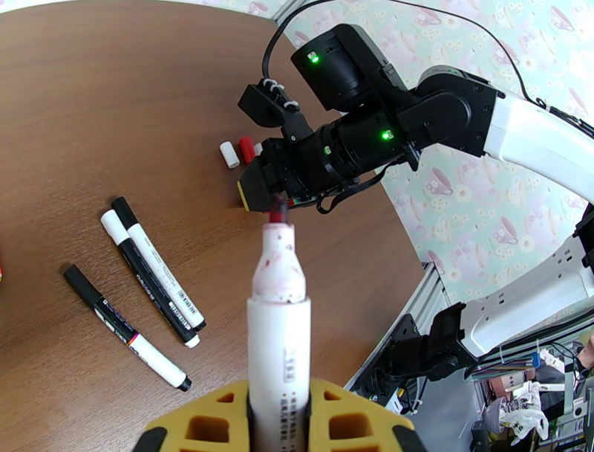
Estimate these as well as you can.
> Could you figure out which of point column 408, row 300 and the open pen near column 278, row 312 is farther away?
Point column 408, row 300 is further away.
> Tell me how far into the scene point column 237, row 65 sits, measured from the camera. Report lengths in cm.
About 47.2 cm.
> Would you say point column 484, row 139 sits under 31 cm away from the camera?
yes
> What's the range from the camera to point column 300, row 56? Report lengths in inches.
8.9 in.
